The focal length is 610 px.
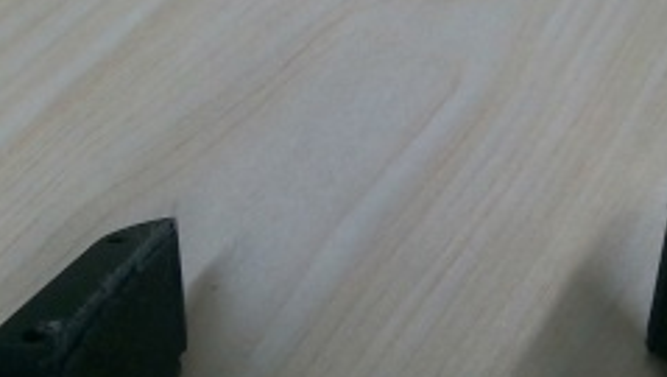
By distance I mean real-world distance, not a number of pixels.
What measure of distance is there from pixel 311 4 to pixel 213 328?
2.71 inches

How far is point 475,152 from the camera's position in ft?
0.373

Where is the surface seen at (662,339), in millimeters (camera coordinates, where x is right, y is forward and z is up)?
(54, 95, -25)

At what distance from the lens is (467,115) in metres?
0.117

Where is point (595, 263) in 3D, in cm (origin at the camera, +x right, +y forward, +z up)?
(4.7, 10.5, -1.3)

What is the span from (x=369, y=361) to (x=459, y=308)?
1.8 centimetres

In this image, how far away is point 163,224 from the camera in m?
0.086

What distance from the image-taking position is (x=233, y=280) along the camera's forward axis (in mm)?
107

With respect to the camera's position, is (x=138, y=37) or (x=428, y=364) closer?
(x=428, y=364)

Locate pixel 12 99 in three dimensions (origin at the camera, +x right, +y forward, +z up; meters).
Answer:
(-0.063, 0.124, 0.018)

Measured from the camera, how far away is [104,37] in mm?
128

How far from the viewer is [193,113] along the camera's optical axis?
4.73 inches

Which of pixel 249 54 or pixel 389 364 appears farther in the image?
pixel 249 54

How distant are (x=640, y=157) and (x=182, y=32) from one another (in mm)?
94

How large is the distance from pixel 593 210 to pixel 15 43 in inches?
4.69

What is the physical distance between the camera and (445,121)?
0.117m

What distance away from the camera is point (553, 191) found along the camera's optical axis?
0.110 metres

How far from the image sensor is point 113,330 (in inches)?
2.76

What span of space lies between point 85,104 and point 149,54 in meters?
0.016

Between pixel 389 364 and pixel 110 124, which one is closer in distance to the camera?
pixel 389 364
